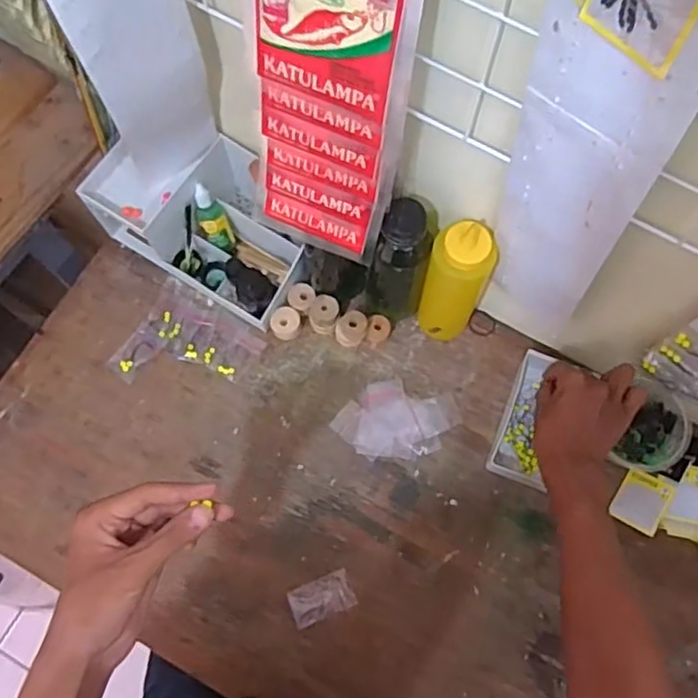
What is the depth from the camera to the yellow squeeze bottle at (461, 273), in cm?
67.1
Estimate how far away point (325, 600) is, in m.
0.67
